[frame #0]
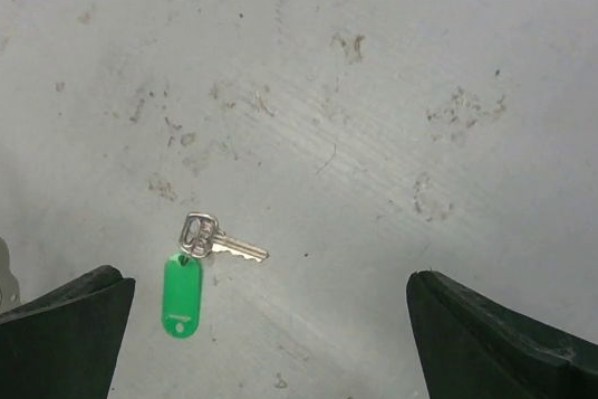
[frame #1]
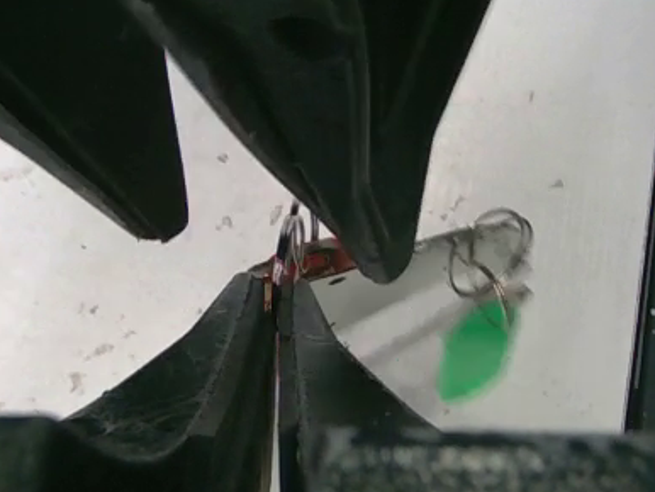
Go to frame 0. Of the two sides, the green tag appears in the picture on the left.
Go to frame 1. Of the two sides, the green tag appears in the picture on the right.
